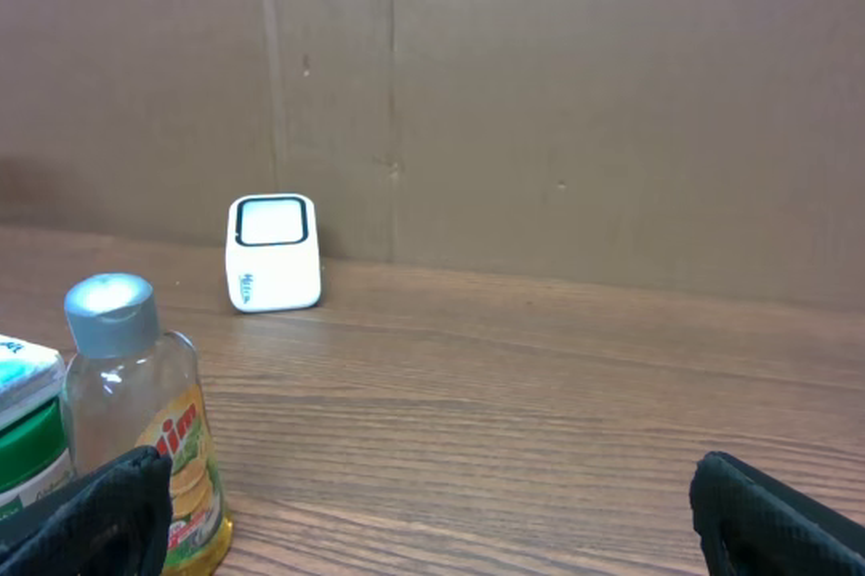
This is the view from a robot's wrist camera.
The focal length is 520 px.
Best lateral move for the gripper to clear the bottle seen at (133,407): right.
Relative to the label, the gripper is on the right.
